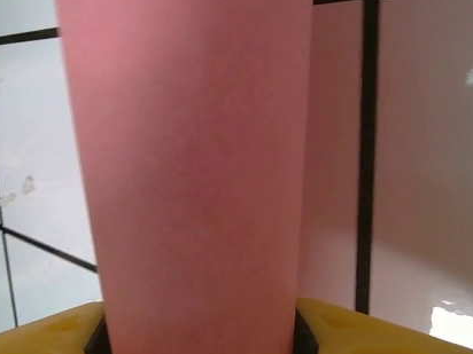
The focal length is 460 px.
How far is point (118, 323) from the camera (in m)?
0.07
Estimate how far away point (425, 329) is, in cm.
10.6
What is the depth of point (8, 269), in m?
0.26
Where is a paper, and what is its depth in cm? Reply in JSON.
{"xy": [191, 105], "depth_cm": 5.7}
